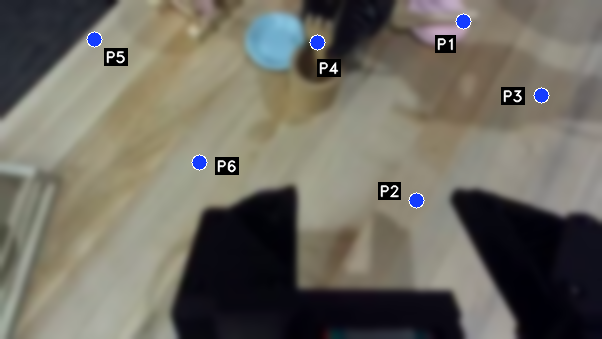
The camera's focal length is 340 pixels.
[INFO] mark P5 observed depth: 417 mm
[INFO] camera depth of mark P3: 422 mm
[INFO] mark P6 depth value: 382 mm
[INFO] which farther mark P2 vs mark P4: Mark P2
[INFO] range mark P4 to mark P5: 291 mm
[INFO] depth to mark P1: 434 mm
